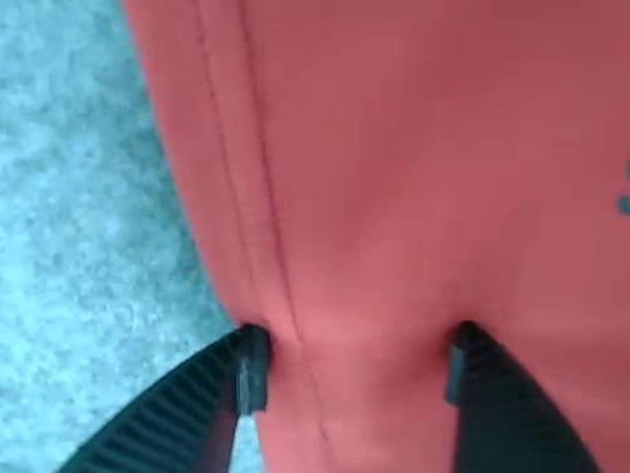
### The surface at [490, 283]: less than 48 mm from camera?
No.

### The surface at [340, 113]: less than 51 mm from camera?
No.

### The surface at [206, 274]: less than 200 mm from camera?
Yes.

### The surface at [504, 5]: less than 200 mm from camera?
Yes.

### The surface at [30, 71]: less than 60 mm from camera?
No.

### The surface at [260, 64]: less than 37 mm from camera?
No.

